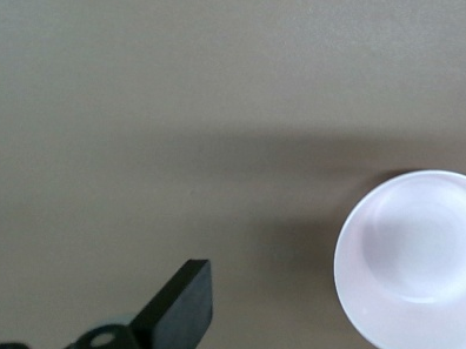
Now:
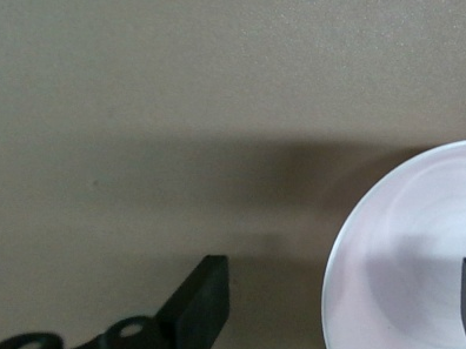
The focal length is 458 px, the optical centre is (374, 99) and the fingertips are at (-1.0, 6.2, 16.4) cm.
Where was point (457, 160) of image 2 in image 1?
[422, 178]
